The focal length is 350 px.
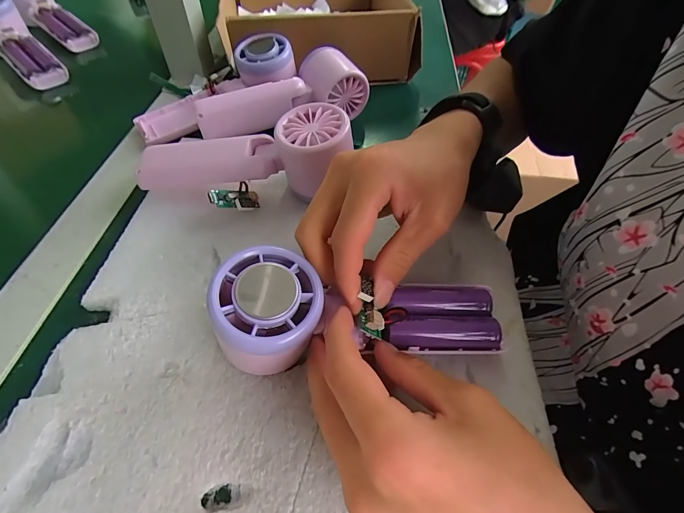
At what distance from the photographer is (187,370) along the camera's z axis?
19.9 centimetres

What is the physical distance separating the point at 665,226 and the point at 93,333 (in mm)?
333

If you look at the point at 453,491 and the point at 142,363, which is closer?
the point at 453,491

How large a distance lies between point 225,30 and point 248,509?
38.9 centimetres

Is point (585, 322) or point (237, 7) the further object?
point (237, 7)

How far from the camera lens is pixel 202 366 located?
20.1cm

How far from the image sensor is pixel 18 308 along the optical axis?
0.742 ft

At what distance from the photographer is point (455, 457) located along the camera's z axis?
11.9 centimetres

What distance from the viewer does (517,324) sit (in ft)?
0.731

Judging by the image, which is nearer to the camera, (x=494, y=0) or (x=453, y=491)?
(x=453, y=491)

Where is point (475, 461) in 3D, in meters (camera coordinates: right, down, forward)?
(0.046, 0.071, 0.120)

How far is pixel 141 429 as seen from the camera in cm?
17.9

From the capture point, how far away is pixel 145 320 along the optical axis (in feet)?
0.699

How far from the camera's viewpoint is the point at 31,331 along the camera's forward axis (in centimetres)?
21.8

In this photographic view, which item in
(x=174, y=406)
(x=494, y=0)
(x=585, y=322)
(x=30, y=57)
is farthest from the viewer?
(x=494, y=0)

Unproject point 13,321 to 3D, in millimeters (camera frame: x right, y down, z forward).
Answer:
(-210, 41, 222)

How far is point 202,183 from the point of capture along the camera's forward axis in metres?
0.268

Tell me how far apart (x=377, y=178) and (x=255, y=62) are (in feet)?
0.754

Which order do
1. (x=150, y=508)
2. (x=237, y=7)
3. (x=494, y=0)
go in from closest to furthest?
1. (x=150, y=508)
2. (x=237, y=7)
3. (x=494, y=0)

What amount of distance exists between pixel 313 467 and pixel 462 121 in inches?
8.98

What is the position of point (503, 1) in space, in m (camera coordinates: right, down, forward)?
(0.515, -0.814, 1.110)

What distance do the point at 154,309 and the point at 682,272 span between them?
11.98 inches

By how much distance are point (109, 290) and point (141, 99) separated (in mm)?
429
